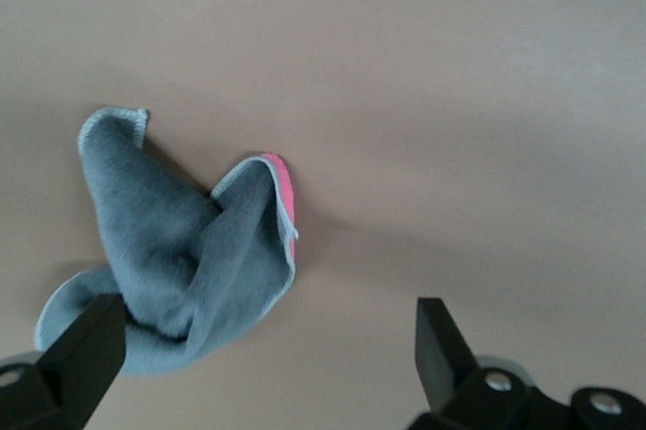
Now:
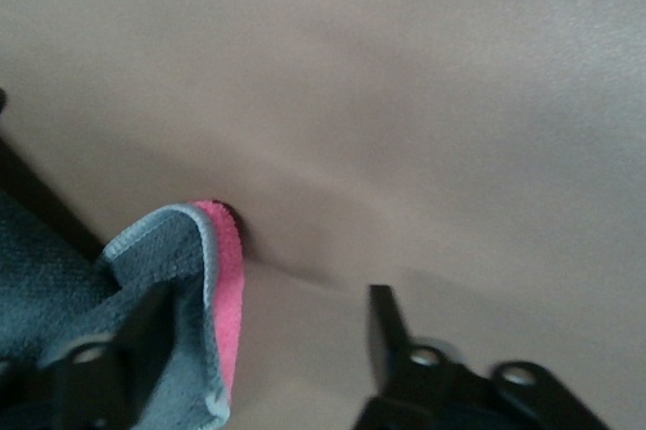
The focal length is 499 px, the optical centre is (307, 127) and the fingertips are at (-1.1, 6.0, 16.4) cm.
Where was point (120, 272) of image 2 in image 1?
[222, 203]
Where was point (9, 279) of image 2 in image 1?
[174, 204]
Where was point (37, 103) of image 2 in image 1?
[168, 115]
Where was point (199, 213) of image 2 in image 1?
[265, 158]
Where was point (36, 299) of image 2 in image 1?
[187, 216]
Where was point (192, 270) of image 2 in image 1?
[265, 189]
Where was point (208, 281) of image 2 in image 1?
[277, 192]
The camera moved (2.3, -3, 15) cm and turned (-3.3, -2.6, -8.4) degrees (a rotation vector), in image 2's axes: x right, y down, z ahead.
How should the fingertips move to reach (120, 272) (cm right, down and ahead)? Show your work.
Same point in image 1: (222, 203)
Lens distortion: small
Without the rotation = (222, 203) rotated by (3.3, 2.6, 8.4) degrees = (238, 162)
Shift in x = 238 − 120 = 118 px
Pixels from centre = 238 − 307 = -69 px
Depth = (focal length × move right − pixels from centre × move ahead) / shift = (499 × 2.3 − (-69) × 15) / 118 = (1147.7 − (-1035)) / 118 = 2182.7 / 118 = 18.5 cm
Right of the camera ≈ -7.1 cm
Down from the camera ≈ 5.5 cm
Offset = (right, down, depth) − fingertips = (-7.1, 5.5, 18.5) − (-1.1, 6.0, 16.4) = (-6.0, -0.5, 2.1) cm
Between the fingers? no
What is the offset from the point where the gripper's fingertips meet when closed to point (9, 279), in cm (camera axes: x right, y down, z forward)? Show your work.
Same point in image 1: (174, 204)
Lens distortion: small
Without the rotation = (174, 204) rotated by (3.3, 2.6, 8.4) degrees = (191, 156)
Shift in x = 191 − 9 = 182 px
Pixels from centre = 191 − 307 = -116 px
Depth = (focal length × move right − pixels from centre × move ahead) / shift = (499 × 2.3 − (-116) × 15) / 182 = (1147.7 − (-1740)) / 182 = 2887.7 / 182 = 15.9 cm
Right of the camera = (x − centre x) × depth / focal length = (9 − 307) × 15.9 / 499 = -9.5 cm
Down from the camera = (y − centre y) × depth / focal length = (279 − 127) × 15.9 / 499 = 4.8 cm
Offset = (right, down, depth) − fingertips = (-9.5, 4.8, 15.9) − (-1.1, 6.0, 16.4) = (-8.4, -1.2, -0.5) cm
Between the fingers? no
